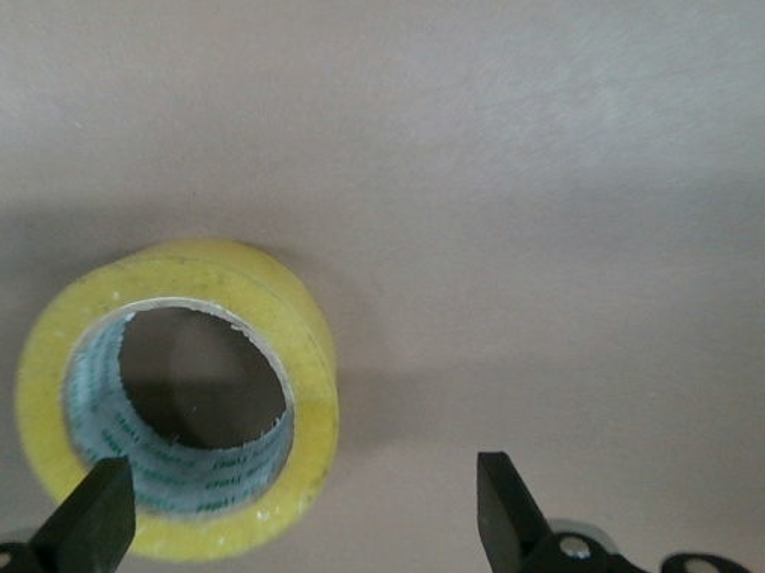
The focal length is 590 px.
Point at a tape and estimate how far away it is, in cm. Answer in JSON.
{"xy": [208, 502], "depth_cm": 20.7}
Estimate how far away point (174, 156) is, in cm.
21.9
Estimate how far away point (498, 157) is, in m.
0.220
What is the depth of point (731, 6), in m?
0.213
